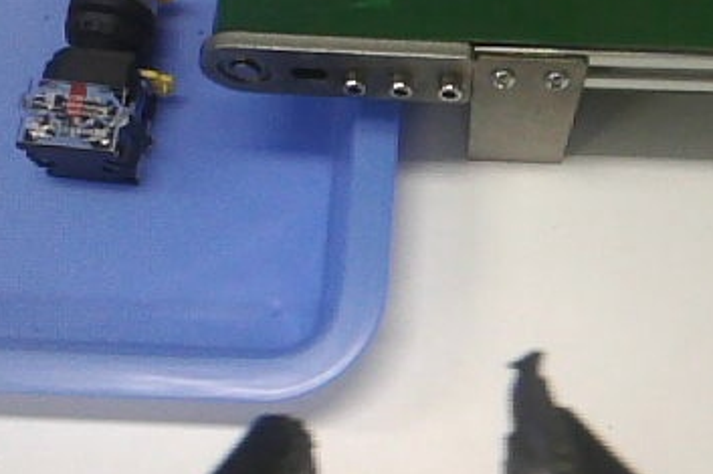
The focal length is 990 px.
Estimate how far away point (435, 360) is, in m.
0.32
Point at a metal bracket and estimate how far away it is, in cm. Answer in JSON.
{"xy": [524, 89], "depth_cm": 30.0}
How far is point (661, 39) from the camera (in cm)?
28.5
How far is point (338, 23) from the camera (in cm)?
28.9
